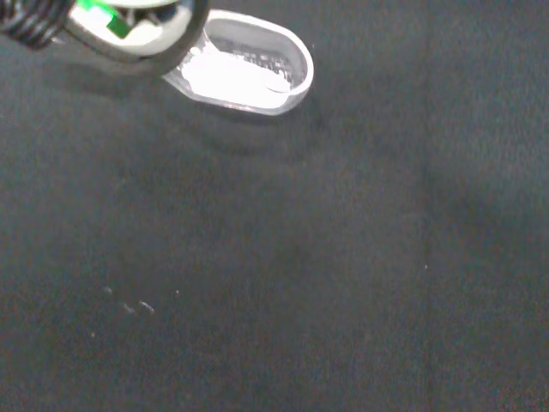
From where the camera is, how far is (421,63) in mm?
235

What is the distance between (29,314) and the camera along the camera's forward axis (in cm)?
17.3

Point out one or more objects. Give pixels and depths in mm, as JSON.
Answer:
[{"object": "weighing funnel", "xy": [250, 64], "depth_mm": 214}]

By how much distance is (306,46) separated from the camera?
234 mm

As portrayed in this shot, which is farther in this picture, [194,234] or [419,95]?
[419,95]

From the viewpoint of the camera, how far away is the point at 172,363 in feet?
0.557

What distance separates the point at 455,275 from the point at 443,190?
0.114ft

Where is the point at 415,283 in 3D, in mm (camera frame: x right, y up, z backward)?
(50, -28, -188)

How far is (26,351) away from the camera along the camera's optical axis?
0.551 ft

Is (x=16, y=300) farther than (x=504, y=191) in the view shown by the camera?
No

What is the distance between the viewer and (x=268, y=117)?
21.6cm

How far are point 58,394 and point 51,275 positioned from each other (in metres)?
0.039

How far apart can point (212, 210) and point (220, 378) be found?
0.196ft

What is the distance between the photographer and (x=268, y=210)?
0.197m

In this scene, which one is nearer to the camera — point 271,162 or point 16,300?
point 16,300

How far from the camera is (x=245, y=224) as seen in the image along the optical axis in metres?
0.193

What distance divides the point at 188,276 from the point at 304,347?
4.7 centimetres

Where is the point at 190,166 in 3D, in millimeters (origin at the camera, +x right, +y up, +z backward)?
(-33, 16, -202)
